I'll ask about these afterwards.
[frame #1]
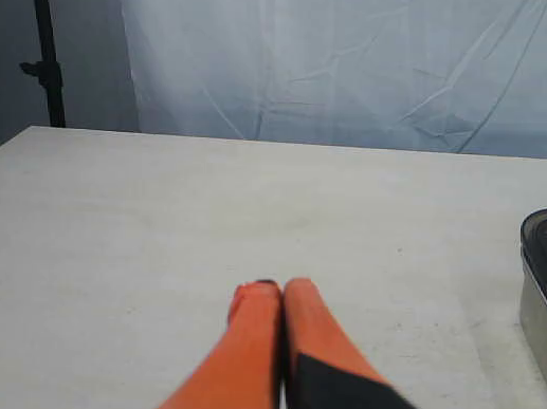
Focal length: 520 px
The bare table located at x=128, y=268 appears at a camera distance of 0.457 m.
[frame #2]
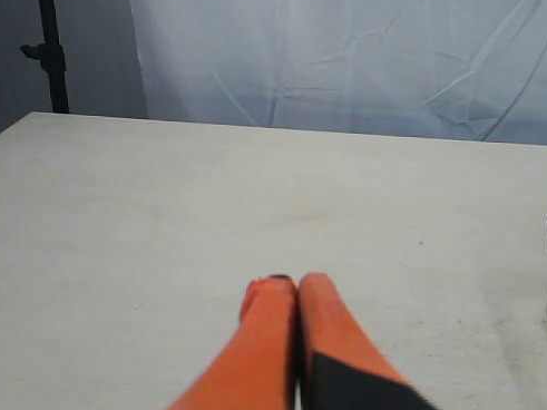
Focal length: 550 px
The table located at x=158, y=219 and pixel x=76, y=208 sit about 0.080 m from each other.
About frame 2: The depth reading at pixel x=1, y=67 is 0.792 m.
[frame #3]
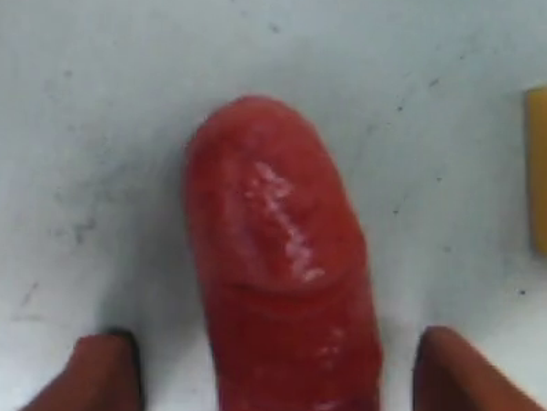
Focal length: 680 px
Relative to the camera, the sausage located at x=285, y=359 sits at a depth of 0.101 m.
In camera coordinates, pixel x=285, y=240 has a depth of 0.098 m.
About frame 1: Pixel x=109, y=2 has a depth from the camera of 0.698 m.
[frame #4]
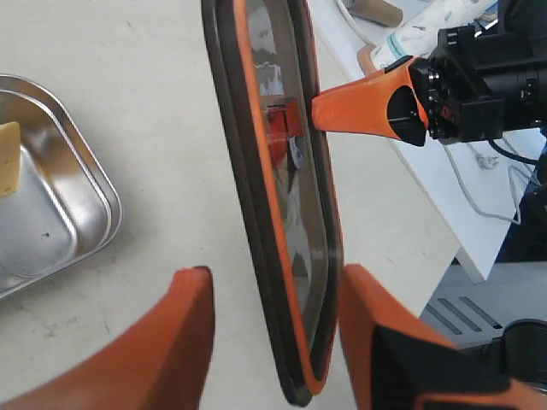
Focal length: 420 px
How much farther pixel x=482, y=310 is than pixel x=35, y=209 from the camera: 1.040 m.
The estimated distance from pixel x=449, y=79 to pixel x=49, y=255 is 0.321 m.
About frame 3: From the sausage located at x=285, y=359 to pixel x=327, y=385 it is 0.007 m.
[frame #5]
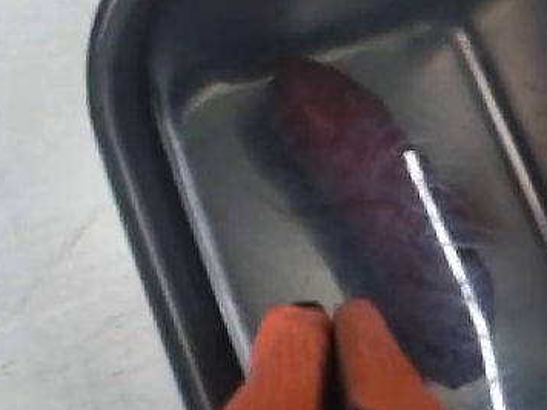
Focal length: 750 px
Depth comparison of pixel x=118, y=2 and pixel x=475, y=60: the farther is pixel x=475, y=60.
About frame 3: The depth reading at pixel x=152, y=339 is 0.122 m.
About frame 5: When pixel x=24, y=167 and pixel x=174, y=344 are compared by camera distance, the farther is pixel x=24, y=167.
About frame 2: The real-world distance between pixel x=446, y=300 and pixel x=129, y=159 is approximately 0.376 m.
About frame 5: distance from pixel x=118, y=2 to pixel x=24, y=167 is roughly 0.070 m
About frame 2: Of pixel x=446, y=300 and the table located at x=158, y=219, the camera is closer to pixel x=446, y=300.
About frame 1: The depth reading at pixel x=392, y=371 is 0.367 m.
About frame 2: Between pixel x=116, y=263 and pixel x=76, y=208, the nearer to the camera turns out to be pixel x=116, y=263.
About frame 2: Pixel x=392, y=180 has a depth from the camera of 0.588 m.
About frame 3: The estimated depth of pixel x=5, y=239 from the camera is 0.114 m.
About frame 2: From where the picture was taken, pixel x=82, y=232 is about 0.498 m away.
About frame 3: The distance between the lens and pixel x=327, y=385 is 0.102 m.
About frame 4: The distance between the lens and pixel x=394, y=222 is 0.705 m.
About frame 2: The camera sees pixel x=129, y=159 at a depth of 0.622 m.
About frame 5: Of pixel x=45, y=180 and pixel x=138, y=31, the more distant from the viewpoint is pixel x=45, y=180.
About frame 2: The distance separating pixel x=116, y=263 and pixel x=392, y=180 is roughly 0.297 m.
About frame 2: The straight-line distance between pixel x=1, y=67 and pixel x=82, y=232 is 0.427 m.
